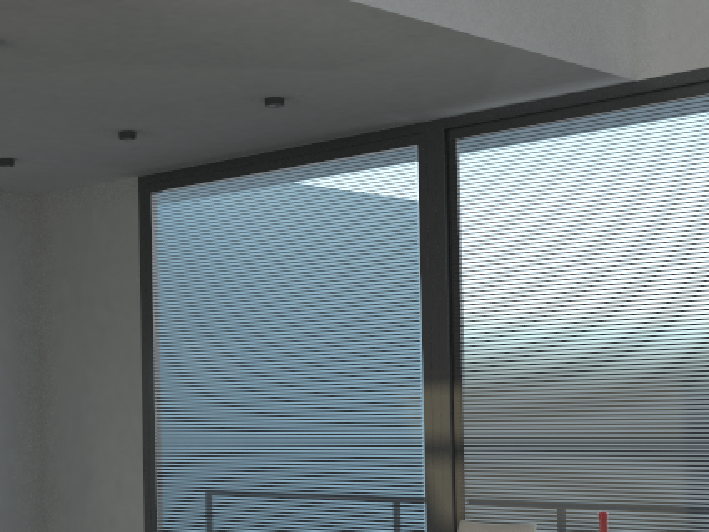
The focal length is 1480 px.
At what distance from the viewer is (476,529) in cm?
557

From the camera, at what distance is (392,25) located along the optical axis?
5180 millimetres

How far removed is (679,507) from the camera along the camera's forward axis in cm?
597

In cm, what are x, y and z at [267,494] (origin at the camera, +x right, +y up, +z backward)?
(-43, -114, -735)

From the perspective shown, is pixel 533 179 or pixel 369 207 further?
pixel 369 207

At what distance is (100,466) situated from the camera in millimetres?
8185

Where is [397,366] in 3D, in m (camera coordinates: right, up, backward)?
(0.20, -0.46, -6.90)

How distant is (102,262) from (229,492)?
1.60 metres

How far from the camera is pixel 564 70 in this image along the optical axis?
236 inches

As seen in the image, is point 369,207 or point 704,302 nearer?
point 704,302

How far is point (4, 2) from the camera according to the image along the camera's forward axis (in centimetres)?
466

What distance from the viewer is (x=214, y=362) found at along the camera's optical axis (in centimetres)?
768

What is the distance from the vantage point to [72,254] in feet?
27.7

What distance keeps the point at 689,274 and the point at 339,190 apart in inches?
73.0

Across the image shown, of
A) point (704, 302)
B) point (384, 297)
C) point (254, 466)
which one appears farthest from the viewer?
point (254, 466)

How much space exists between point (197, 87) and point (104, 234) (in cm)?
247

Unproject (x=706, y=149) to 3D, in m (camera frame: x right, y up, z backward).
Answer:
(1.36, 0.45, -6.04)

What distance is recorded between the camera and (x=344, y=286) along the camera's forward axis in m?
7.15

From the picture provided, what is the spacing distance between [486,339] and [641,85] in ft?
4.14

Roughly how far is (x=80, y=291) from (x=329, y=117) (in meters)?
2.35

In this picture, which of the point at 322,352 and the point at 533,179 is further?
the point at 322,352

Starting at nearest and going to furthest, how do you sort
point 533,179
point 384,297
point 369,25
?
1. point 369,25
2. point 533,179
3. point 384,297

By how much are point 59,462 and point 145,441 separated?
30.2 inches
